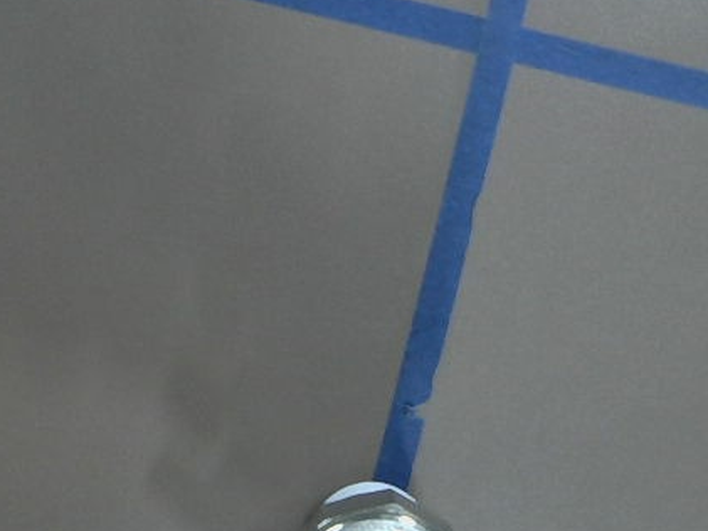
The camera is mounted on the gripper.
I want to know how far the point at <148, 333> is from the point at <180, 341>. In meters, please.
0.009 m
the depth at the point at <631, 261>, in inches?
8.5 in
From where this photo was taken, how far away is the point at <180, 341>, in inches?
8.4 in
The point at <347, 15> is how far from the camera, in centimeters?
20.9 cm
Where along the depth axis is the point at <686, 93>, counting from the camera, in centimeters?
21.3 cm
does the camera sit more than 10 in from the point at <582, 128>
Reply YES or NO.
NO
